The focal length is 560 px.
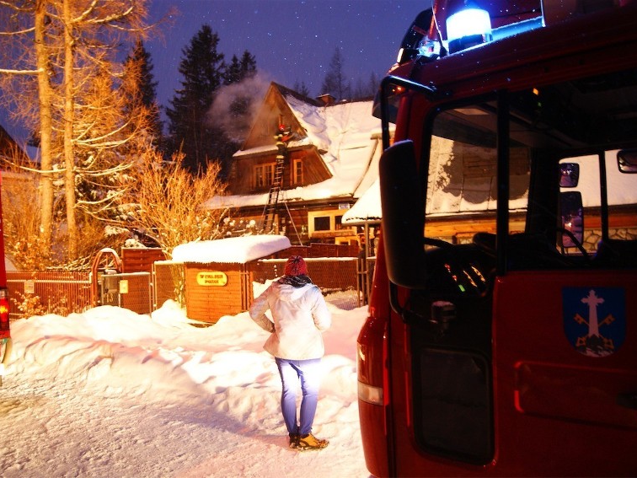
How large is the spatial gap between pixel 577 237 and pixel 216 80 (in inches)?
2231

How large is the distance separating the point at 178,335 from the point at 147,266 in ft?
22.1

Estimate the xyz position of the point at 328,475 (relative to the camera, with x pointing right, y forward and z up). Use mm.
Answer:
(78, 4527, -1924)

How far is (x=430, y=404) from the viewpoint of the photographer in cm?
262

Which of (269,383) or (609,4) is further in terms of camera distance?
(269,383)

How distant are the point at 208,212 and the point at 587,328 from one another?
17472 millimetres

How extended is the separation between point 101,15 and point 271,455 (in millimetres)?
17444

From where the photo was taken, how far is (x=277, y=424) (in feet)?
19.2

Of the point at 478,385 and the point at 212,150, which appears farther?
the point at 212,150

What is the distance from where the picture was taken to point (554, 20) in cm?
286

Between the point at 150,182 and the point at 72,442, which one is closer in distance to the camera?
the point at 72,442

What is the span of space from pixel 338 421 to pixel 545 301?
12.8 ft

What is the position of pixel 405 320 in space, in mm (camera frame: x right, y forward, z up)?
(409, 2629, -384)

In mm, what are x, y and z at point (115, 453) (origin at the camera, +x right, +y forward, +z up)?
(-1858, 5053, -1969)

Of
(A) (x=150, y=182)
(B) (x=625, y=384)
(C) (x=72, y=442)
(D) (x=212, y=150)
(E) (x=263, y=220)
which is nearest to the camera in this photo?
(B) (x=625, y=384)

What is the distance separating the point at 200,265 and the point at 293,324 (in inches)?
341

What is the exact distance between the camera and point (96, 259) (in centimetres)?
1425

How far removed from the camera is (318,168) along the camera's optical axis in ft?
97.3

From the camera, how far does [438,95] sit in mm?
2626

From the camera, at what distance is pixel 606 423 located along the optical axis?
6.92ft

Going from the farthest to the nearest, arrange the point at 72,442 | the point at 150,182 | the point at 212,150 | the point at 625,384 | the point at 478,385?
the point at 212,150 → the point at 150,182 → the point at 72,442 → the point at 478,385 → the point at 625,384

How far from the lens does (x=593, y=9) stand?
2.89 m

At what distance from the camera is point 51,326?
35.5 ft
